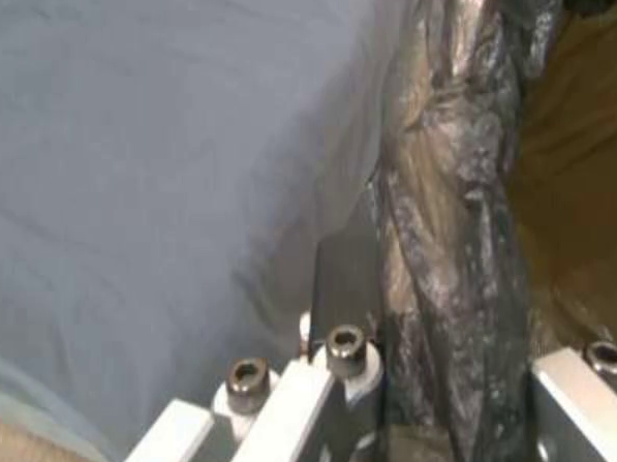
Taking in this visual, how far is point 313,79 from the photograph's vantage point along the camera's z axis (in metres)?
0.51

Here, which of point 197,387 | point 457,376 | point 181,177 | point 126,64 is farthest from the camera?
point 126,64

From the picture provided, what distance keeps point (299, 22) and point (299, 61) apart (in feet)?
0.22

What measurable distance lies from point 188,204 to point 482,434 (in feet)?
1.12

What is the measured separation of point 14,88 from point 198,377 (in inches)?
12.73

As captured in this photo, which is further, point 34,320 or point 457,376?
point 34,320

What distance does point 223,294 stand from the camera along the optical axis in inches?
14.11

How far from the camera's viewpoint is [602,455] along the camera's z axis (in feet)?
0.24

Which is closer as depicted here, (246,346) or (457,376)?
(457,376)

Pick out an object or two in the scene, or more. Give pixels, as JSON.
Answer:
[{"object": "crumpled liner", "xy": [458, 241]}]

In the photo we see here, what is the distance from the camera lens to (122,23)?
587mm

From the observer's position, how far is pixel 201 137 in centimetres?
45.3

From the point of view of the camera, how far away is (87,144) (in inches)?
17.94

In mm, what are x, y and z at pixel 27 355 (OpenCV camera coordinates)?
(-195, 65, 374)

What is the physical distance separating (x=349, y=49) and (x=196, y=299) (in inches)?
11.72

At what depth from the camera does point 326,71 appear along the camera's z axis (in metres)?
0.52

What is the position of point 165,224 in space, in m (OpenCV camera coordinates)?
(-0.106, -0.004, 0.393)

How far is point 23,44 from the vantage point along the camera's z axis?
0.56 meters
